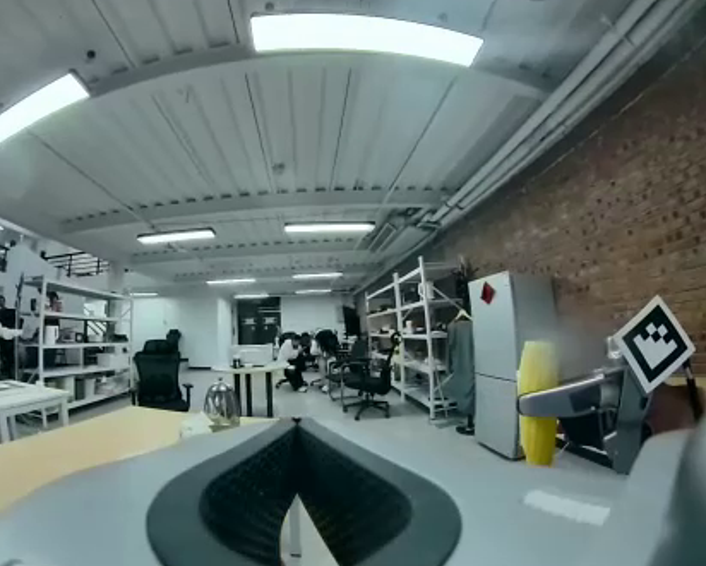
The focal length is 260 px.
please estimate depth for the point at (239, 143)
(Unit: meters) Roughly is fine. The range from the camera to the point at (239, 143) is 1.99 meters.
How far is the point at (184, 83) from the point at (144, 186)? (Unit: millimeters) The direct distance between the point at (184, 83) and the point at (144, 186) works out to 1678 millimeters.
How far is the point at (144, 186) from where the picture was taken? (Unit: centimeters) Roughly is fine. The camera is separated from the point at (144, 186) by 216 centimeters.
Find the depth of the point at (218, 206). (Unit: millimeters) Along the camera's viewing axis, the point at (218, 206) is 2769 millimeters out.
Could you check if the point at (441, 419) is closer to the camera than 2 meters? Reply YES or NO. NO.
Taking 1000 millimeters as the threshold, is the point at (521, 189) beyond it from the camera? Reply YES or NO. YES.
